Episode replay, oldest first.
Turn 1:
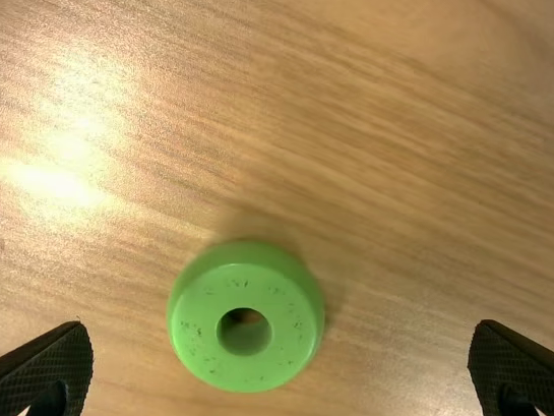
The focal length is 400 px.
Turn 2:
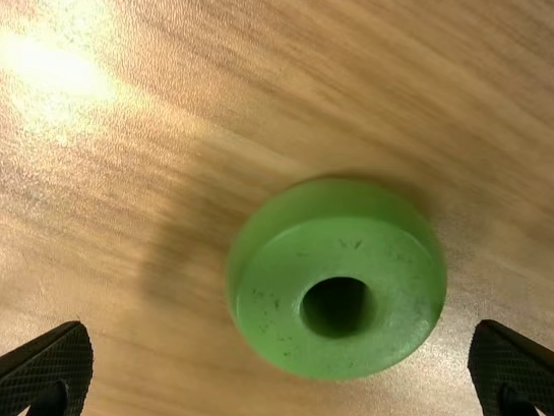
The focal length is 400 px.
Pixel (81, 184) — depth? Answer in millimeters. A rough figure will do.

99 mm

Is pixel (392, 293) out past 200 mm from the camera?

No

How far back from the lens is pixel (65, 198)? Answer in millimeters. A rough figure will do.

100 mm

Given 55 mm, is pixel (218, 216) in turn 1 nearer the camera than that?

No

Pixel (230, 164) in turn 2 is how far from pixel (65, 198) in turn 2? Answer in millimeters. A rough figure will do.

44 mm

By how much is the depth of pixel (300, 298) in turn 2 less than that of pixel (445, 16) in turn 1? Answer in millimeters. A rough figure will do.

29 mm

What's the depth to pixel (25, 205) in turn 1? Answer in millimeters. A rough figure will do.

136 mm

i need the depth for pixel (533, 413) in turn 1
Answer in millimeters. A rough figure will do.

80 mm

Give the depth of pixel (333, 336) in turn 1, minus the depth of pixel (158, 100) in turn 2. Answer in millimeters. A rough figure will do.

60 mm

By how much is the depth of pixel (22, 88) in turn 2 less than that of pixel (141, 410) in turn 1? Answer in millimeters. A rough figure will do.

71 mm

